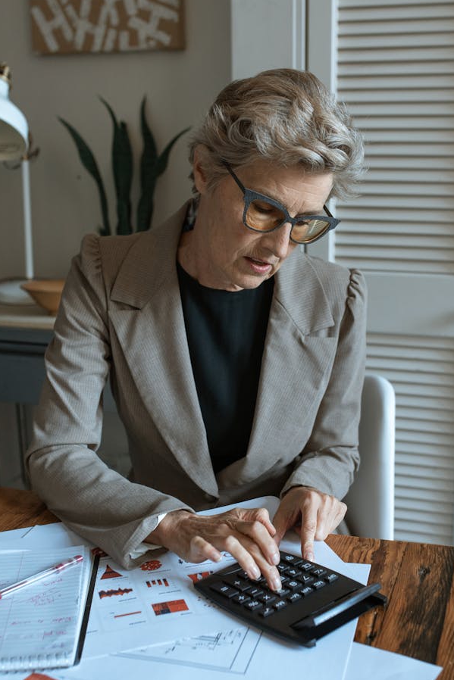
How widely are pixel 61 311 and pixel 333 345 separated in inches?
20.5

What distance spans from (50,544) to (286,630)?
1.34 feet

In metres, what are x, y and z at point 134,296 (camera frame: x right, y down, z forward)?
(-0.17, -0.08, 1.36)

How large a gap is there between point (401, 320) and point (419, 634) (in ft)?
4.06

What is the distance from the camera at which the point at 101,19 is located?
2423 mm

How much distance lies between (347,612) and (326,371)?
570 millimetres

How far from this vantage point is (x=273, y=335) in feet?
4.47

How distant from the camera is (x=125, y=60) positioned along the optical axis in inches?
96.5

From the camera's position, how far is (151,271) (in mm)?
1384

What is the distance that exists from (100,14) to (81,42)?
118mm

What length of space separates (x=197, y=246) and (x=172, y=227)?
2.7 inches

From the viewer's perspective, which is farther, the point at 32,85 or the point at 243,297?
the point at 32,85

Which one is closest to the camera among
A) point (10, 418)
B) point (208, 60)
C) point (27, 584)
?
point (27, 584)

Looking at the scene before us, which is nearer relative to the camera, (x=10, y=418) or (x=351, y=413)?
(x=351, y=413)

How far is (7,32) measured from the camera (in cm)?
259

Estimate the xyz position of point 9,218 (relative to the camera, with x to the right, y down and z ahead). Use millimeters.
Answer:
(-827, -463, 2745)

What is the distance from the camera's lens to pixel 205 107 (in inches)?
93.6

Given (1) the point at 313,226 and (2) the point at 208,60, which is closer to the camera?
(1) the point at 313,226

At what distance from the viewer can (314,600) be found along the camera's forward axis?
87cm

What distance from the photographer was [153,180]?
2377 millimetres

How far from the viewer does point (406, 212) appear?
194 centimetres

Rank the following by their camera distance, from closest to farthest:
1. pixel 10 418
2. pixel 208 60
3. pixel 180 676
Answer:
pixel 180 676 → pixel 208 60 → pixel 10 418

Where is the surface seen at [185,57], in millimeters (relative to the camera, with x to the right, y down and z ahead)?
(-139, -942, 2376)
